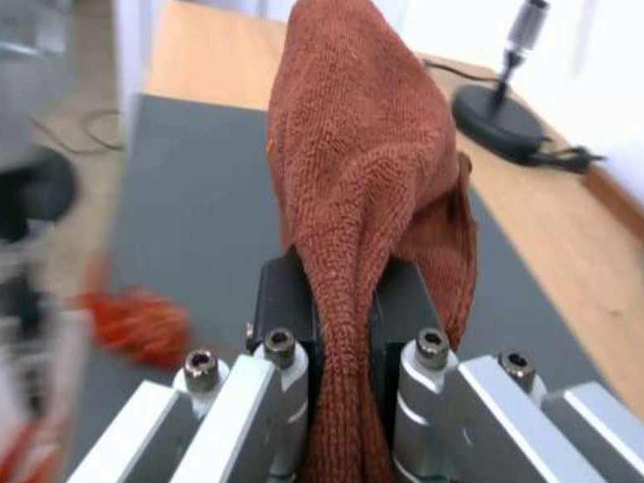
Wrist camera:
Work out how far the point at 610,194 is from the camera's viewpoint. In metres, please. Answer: 0.559 m or so.
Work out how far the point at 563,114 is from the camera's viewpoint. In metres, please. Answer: 0.687 m or so.
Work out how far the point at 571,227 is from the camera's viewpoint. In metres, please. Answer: 0.495 m or so.
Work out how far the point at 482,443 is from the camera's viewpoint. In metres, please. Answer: 0.074 m or so.
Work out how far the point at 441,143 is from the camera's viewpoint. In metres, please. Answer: 0.139 m or so.
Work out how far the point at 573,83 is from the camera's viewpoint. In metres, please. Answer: 0.671 m or so.
